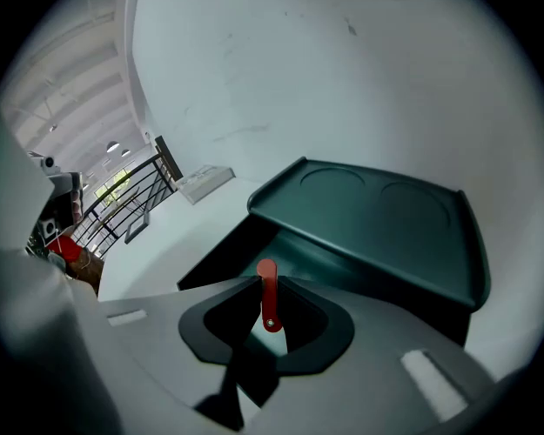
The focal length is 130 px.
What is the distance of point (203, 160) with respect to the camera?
0.542m

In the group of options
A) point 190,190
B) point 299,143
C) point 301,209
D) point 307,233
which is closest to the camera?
point 307,233

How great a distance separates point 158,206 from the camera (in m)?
0.466

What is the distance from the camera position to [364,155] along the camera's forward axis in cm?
14.3

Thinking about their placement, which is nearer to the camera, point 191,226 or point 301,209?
point 301,209

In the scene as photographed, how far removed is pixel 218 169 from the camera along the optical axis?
0.428 metres

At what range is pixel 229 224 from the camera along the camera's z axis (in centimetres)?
25.7

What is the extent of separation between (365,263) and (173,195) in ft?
2.200

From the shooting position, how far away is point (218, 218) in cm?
28.1

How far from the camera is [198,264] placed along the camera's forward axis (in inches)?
5.01

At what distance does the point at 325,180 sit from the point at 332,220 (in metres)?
0.068

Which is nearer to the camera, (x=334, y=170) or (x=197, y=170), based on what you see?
(x=334, y=170)

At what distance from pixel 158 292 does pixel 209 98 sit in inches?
18.18

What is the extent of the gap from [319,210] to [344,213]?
0.025 m

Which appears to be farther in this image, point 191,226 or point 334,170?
point 191,226

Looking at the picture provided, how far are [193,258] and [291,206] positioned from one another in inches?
7.89

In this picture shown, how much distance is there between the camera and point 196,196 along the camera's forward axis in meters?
0.365

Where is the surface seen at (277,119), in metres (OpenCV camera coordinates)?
(0.009, -0.169, 0.194)

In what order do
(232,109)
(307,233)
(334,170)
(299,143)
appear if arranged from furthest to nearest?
(232,109)
(299,143)
(334,170)
(307,233)

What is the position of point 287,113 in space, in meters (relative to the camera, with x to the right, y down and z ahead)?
(0.025, -0.165, 0.175)

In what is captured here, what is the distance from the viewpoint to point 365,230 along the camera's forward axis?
0.097 m

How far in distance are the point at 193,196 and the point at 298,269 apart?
0.361 m

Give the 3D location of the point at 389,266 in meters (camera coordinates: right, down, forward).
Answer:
(0.083, 0.035, 0.071)
